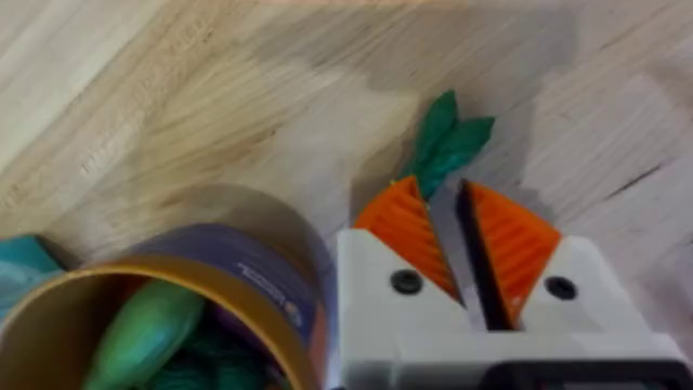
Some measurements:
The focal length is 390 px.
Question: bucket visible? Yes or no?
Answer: Yes

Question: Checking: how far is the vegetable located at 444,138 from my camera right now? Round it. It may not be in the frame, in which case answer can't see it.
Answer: 21 centimetres

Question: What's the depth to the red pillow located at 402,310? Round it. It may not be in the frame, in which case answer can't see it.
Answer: can't see it

